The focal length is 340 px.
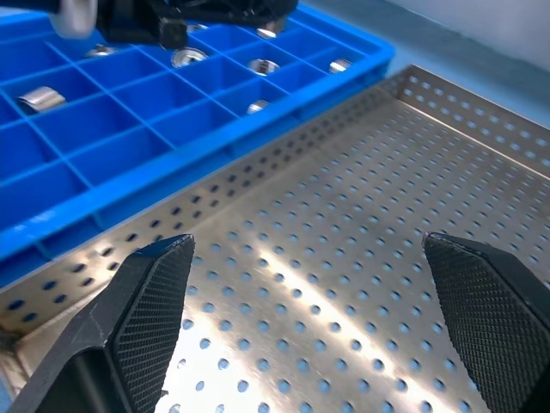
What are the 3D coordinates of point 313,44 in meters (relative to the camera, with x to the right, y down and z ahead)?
(0.051, -0.190, 0.403)

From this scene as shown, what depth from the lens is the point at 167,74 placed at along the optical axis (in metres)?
0.302

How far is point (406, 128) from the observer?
0.370 metres

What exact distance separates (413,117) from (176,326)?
376 mm

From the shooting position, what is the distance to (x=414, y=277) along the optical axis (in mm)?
241

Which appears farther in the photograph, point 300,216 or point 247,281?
point 300,216

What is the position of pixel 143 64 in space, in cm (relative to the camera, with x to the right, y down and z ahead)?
(-12.2, -13.5, 32.6)

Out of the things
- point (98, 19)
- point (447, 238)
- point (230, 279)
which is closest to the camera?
point (447, 238)

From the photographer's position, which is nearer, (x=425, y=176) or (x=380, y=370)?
(x=380, y=370)

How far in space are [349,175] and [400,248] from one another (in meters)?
0.082

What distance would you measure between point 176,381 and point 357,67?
301mm

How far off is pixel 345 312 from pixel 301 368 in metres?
0.046

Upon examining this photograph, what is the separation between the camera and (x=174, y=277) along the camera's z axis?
0.084m

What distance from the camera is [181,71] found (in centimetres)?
31.4

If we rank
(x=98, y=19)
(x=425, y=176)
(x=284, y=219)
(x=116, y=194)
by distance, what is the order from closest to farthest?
1. (x=98, y=19)
2. (x=116, y=194)
3. (x=284, y=219)
4. (x=425, y=176)

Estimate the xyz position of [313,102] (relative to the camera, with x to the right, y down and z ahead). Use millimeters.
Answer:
(36, -87, 290)

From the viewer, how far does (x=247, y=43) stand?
15.33 inches

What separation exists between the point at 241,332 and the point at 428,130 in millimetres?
298

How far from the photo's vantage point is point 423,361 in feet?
0.668

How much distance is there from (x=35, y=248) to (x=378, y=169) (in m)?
0.268

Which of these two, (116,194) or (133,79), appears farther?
(133,79)

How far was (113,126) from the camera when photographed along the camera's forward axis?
0.286 m

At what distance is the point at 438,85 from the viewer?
38.2 cm
